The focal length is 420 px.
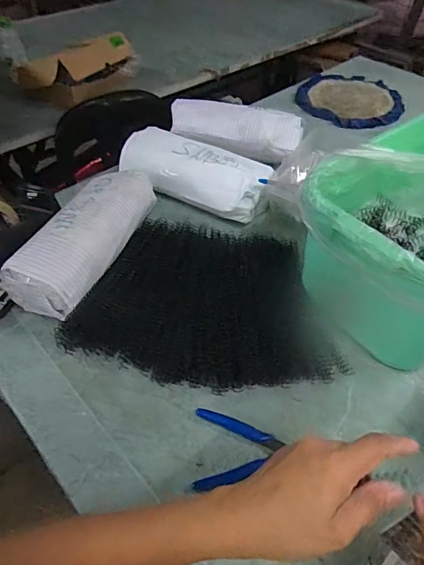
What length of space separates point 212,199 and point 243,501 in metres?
0.523

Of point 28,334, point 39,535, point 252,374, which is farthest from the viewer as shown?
point 28,334

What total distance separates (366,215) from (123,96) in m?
0.925

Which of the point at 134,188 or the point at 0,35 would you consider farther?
the point at 0,35

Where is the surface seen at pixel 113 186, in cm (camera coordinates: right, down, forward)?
(-15.6, -15.2, 67.3)

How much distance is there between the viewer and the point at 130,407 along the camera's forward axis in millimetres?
512

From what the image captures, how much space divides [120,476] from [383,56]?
2460 millimetres

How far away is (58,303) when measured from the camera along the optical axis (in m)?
0.557

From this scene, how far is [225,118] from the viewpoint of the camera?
855mm

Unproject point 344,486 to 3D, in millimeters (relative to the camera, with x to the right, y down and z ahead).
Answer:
(83, 128, 267)

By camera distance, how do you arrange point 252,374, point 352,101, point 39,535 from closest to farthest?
1. point 39,535
2. point 252,374
3. point 352,101

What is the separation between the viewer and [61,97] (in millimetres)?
1370

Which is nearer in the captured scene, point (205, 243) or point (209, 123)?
point (205, 243)

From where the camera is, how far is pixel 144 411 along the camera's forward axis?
0.508 meters

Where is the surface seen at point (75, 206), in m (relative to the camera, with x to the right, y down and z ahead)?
(-0.209, -0.116, 0.648)

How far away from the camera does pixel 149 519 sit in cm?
29.6

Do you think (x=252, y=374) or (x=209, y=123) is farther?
(x=209, y=123)

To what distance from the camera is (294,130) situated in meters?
0.803

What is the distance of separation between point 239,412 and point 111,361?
0.582 feet

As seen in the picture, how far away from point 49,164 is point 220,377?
51.05 inches

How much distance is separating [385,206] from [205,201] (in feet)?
0.941

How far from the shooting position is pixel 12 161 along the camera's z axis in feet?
4.749

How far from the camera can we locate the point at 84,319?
57.6cm
